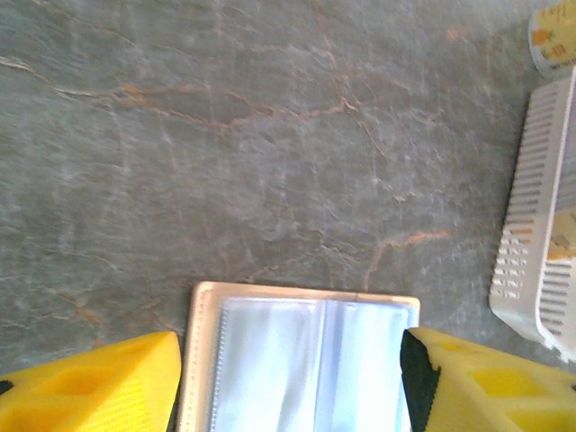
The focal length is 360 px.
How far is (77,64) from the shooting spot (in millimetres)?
137

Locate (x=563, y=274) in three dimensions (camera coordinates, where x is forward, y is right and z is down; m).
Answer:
(0.342, 0.273, 0.057)

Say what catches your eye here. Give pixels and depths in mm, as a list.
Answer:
- perforated tray [531, 243]: 289 mm

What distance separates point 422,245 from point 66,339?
22.2 centimetres

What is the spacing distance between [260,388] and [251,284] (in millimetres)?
48

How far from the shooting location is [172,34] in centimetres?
15.9

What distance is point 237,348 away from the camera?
160mm

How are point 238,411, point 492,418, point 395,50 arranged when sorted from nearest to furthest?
1. point 492,418
2. point 238,411
3. point 395,50

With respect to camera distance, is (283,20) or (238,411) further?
(283,20)

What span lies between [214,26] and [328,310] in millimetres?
157

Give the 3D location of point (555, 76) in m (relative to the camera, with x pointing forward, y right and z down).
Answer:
(0.389, 0.302, -0.155)

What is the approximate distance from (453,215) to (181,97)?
0.223 metres

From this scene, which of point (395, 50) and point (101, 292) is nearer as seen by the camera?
point (101, 292)

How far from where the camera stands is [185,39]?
0.534 feet

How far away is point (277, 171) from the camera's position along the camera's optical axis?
0.188m

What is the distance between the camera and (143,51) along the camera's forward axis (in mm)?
152

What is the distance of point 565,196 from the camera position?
0.955 ft

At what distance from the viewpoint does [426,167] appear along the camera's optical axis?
0.862 feet
